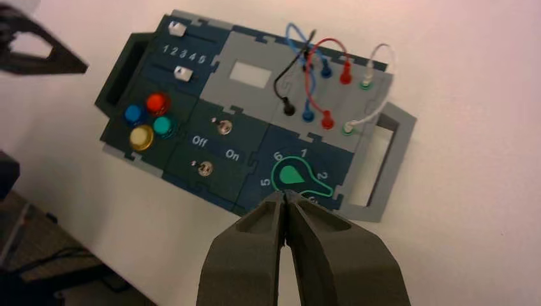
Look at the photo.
Question: Looking at this photo, what's the depth of point [79, 233]? A rough figure will do. Tell me briefly.
Answer: It's roughly 0.43 metres from the lens.

Question: Looking at this photo, what's the depth of the top toggle switch seen at [224, 126]? A rough figure will do. Tell me briefly.
Answer: It's roughly 0.32 metres from the lens.

Question: Looking at this photo, what's the depth of point [422, 19]? A rough figure will do. Tell me briefly.
Answer: It's roughly 0.39 metres from the lens.

Question: Looking at this photo, what's the depth of point [205, 242]? A rough figure will do. Tell me briefly.
Answer: It's roughly 0.39 metres from the lens.

Question: Looking at this photo, what's the depth of point [452, 74]? A rough figure will do. Tell me briefly.
Answer: It's roughly 0.36 metres from the lens.

